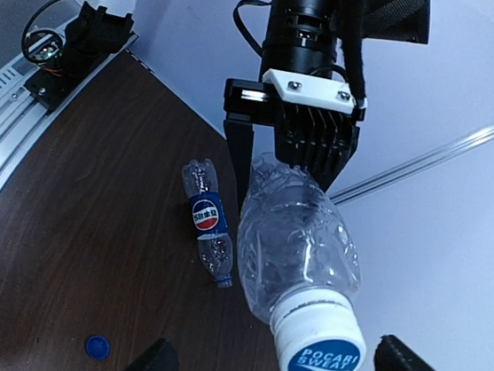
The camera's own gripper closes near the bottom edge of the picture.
(1) whats the distance to the cap at (317, 336) from the gripper fingers
Use a full sentence.
Solution: The separation between the fingertips and the cap at (317, 336) measures 0.016 metres.
